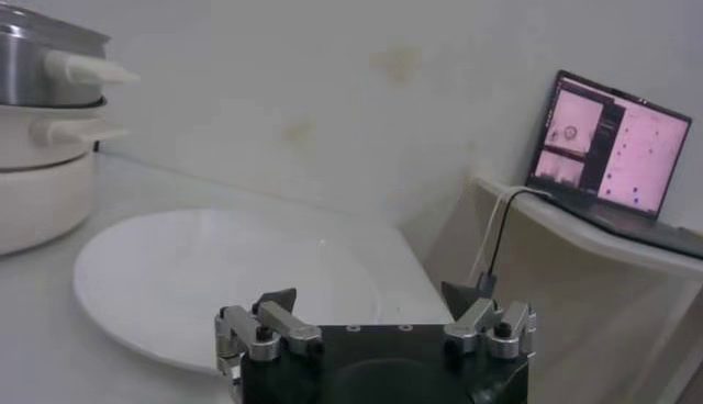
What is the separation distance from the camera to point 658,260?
0.480 meters

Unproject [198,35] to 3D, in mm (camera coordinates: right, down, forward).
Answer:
(-285, -316, 656)

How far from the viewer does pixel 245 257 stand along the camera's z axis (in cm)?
46.5

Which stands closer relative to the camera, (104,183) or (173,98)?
(104,183)

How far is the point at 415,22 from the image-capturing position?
0.691 m

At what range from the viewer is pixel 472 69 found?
72.9cm

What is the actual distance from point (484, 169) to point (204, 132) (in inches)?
23.13

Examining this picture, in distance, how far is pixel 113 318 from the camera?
283 millimetres

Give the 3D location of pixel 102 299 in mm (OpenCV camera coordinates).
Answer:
(-211, 76, 301)

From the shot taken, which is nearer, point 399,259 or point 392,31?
point 399,259

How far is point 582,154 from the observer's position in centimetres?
77.8

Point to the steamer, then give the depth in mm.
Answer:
(43,76), 316 mm

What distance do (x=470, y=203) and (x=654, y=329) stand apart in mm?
641

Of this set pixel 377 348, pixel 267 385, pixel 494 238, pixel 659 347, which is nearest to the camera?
pixel 267 385

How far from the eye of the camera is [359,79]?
0.708 meters

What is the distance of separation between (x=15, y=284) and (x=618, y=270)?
1.102 meters

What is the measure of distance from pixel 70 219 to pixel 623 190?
1004 mm

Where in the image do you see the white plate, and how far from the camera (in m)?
[374, 296], 0.428 m

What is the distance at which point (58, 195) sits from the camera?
36.8 centimetres
